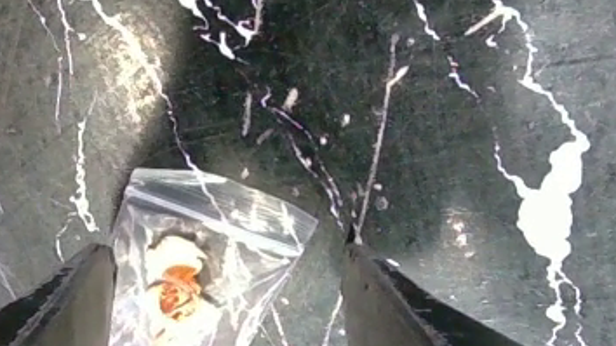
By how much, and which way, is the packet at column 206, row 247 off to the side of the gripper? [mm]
Left 6 mm
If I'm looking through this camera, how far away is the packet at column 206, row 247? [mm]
Approximately 155 mm
